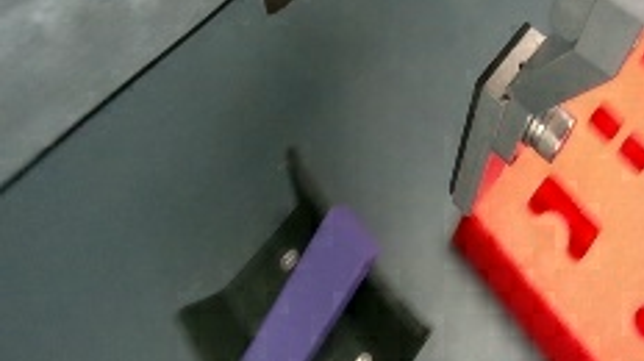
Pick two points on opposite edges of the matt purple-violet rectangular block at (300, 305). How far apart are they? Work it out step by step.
Real size ≈ 3.5 cm
Edge pixels: (281, 293), (331, 324)
Size in the image = √((331 - 281)² + (324 - 293)²) = 59 px
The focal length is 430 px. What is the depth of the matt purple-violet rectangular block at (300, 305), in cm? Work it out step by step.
Distance from the camera = focal length × real size / size in the image = 430 × 3.5 / 59 = 25.5 cm
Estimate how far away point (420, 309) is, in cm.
31.4
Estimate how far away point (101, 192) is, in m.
0.347
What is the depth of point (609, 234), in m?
0.280
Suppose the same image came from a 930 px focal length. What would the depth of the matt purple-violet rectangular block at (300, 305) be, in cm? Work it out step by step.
Distance from the camera = focal length × real size / size in the image = 930 × 3.5 / 59 = 55.2 cm
